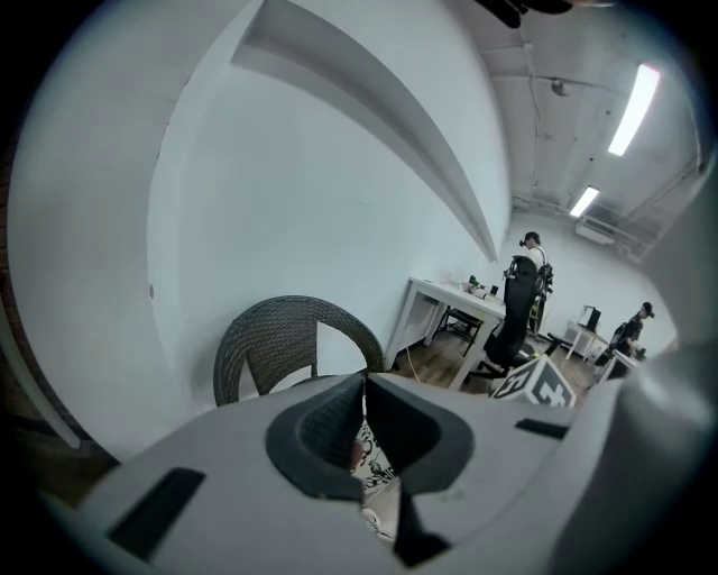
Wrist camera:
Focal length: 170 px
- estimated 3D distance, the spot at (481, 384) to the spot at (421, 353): 0.700 m.
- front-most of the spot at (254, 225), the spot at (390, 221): The spot at (254, 225).
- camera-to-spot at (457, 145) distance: 0.683 m.
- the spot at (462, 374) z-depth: 0.882 m.
